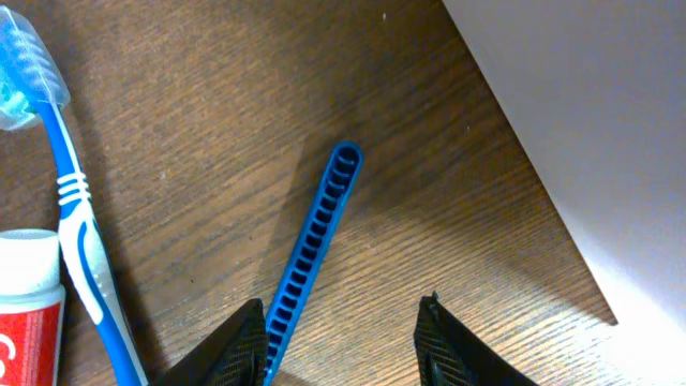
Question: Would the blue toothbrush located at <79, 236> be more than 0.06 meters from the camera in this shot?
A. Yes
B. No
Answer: A. Yes

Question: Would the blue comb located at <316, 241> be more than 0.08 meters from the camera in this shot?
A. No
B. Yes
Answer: B. Yes

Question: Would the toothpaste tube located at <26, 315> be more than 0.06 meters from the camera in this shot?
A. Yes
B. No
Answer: A. Yes

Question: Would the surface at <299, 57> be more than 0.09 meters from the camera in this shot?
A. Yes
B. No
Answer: A. Yes

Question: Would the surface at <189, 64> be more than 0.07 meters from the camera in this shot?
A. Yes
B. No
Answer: A. Yes

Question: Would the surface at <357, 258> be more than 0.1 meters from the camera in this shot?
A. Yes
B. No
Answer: A. Yes

